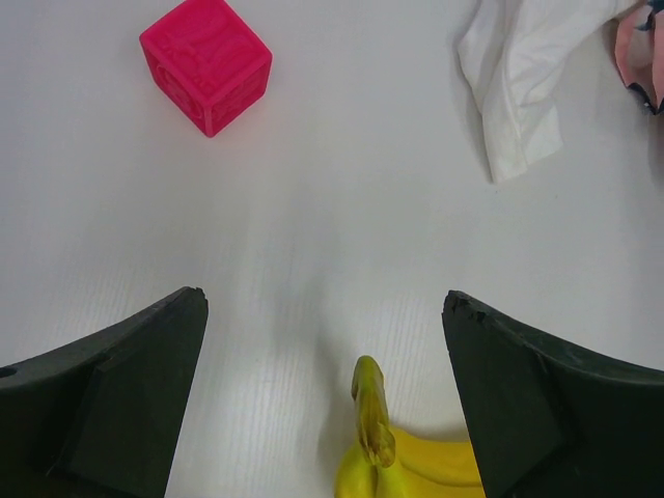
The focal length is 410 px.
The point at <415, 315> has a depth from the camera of 30 cm.
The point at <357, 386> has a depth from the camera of 22 cm.
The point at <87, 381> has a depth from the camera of 8 cm.
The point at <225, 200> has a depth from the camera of 27 cm.
